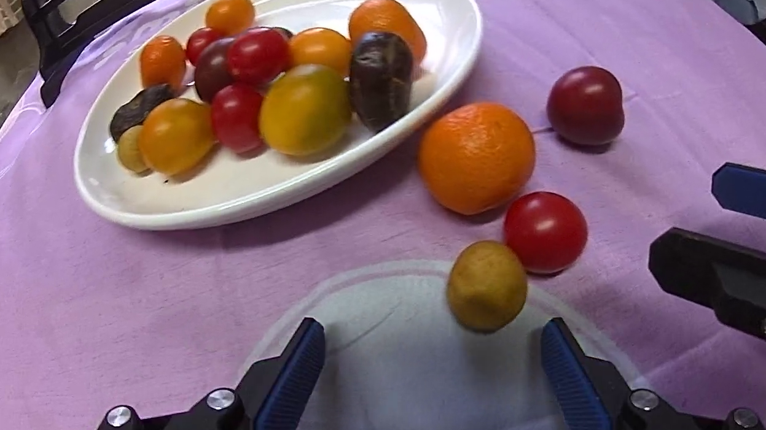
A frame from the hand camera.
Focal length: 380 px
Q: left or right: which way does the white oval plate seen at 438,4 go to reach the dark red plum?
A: right
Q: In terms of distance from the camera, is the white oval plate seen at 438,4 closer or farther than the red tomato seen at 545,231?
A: farther
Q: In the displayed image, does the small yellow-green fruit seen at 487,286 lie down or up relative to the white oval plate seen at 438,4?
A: down
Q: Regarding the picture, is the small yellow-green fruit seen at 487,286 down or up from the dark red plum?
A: down
